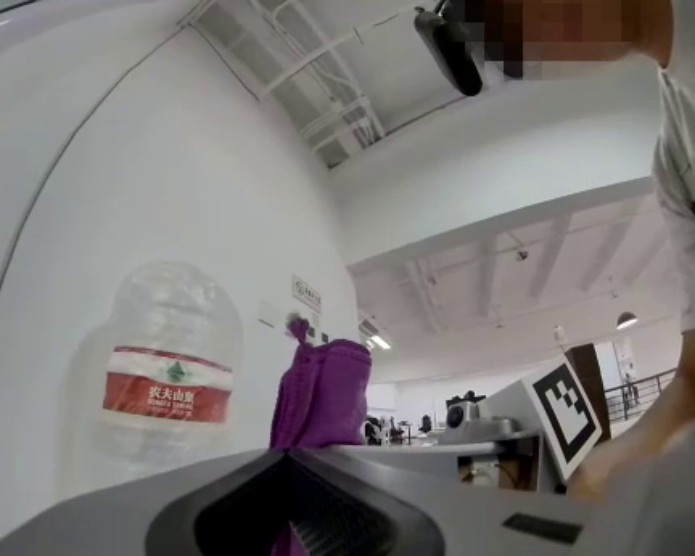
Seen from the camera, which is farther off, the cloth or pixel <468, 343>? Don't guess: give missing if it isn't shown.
pixel <468, 343>

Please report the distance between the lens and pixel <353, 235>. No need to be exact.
2.0 meters

